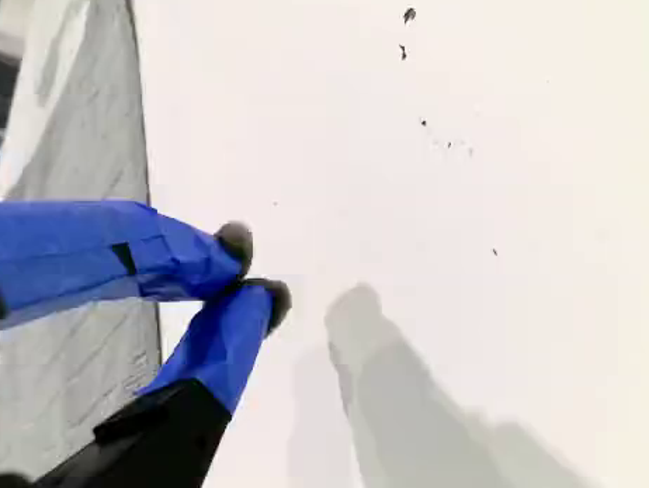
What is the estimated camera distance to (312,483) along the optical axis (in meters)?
0.157

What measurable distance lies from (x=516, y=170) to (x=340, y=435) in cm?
7.4

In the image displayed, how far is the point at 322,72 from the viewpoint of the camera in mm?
179

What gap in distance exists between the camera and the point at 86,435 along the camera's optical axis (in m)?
0.295

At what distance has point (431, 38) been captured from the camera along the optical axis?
0.144 m

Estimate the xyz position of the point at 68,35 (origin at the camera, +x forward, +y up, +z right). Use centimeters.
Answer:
(47.6, 15.8, -19.5)

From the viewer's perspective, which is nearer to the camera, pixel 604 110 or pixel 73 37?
pixel 604 110

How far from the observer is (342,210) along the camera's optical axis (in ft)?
0.534

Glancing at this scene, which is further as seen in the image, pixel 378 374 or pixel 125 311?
pixel 125 311

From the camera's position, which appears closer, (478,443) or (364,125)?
(478,443)

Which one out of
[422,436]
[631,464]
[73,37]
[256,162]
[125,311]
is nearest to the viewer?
[631,464]

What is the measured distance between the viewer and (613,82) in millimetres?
107

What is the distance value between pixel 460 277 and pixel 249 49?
129 mm

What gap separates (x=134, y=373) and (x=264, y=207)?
0.110m

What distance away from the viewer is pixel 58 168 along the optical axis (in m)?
0.435

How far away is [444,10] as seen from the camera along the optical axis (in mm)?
142

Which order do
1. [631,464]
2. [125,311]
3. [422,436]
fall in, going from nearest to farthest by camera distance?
[631,464] < [422,436] < [125,311]

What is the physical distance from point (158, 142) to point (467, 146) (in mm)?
184

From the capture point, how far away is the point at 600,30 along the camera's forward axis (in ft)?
0.361

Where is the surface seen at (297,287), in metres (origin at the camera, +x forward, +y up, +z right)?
(0.175, -0.012, -0.008)

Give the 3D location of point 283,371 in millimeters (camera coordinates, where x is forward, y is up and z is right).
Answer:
(174, -35, -11)

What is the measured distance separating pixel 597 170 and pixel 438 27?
5.5 centimetres

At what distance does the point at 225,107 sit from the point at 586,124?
0.146m
